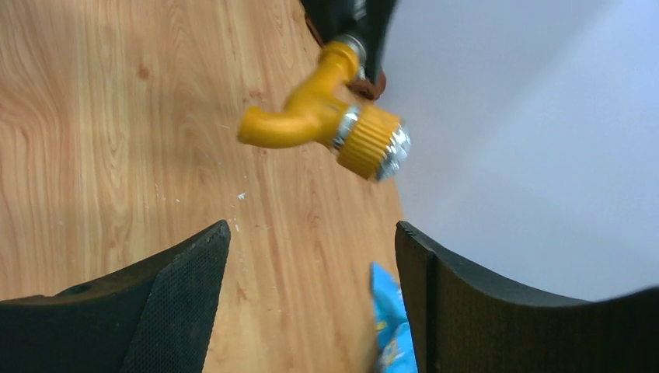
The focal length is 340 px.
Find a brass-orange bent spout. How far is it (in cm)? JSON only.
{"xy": [360, 131], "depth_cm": 16.8}
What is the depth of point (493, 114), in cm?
68.9
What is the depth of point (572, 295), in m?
0.59
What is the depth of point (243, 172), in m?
0.43
